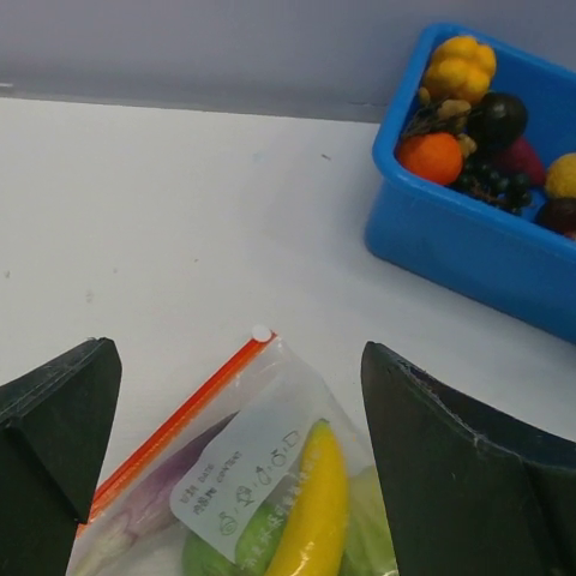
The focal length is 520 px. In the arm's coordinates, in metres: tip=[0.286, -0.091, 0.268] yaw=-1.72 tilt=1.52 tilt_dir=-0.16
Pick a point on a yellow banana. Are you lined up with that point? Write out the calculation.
Yellow banana: pixel (309, 552)
Going straight down, the gripper lands at: (183, 514)
Error right in the image: about 0.067 m
Error up in the image: about -0.022 m
Image right, in the arm's axes = (cos(yaw), sin(yaw)) = (cos(-1.72), sin(-1.72)) = (-0.149, -0.989)
Image up, in the arm's axes = (-sin(yaw), cos(yaw)) = (0.989, -0.149)
Move = error right * image right + error up * image up = 0.067 * (-0.149, -0.989) + (-0.022) * (0.989, -0.149) = (-0.032, -0.063) m
New position = tip + move = (0.286, -0.091) + (-0.032, -0.063) = (0.254, -0.154) m
Distance to move = sqrt((-0.032)^2 + (-0.063)^2) = 0.071 m
Lined up (within 0.02 m)? 0.071 >= 0.02, so no
